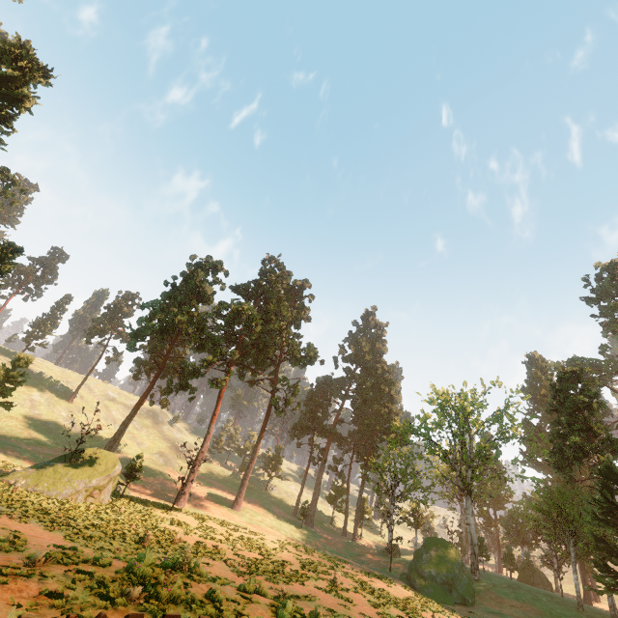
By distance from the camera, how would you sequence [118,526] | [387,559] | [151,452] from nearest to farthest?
[118,526] → [387,559] → [151,452]

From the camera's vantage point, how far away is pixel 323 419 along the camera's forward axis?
58.7 m

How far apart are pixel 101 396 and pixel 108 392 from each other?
3932 millimetres

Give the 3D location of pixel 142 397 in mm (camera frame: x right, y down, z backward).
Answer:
(-19912, 10562, -36938)

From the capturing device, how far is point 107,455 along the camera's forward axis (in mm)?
26109

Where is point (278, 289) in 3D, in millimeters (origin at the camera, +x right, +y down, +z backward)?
(-4642, -3021, -47156)

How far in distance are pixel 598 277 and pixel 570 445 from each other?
148 ft

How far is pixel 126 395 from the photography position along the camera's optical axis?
78.1 meters

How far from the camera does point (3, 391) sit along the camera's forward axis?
34375 mm

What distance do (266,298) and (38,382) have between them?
156ft

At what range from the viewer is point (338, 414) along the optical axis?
60094 millimetres

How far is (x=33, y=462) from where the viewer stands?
1193 inches

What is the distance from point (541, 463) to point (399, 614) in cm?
5296

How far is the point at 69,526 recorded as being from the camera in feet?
52.5

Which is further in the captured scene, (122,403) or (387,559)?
(122,403)

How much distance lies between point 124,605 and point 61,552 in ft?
10.6

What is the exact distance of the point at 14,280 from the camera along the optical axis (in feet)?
214

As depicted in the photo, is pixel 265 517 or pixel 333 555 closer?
pixel 333 555

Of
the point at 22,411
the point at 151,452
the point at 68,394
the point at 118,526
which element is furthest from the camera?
the point at 68,394

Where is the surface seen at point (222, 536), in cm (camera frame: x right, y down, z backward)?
(-700, 1841, -2502)

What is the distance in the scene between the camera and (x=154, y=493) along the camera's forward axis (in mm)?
35562

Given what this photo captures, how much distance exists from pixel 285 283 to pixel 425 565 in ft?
130

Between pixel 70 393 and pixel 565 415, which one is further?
pixel 70 393
